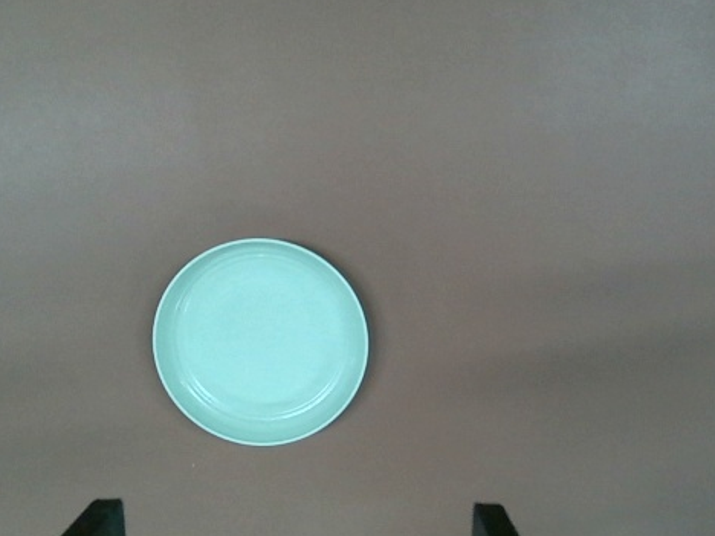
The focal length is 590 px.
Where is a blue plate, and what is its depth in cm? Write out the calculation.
Location: (258, 330)
Edge pixels: (153, 342), (367, 342)
Span in the image = 367 − 153 = 214 px
Actual span ≈ 19.9 cm
Depth = focal length × actual span ÷ span in the image = 590 × 19.9 ÷ 214 = 54.9 cm
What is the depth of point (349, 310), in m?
0.550
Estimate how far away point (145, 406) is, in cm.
58.6
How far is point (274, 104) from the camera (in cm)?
52.6
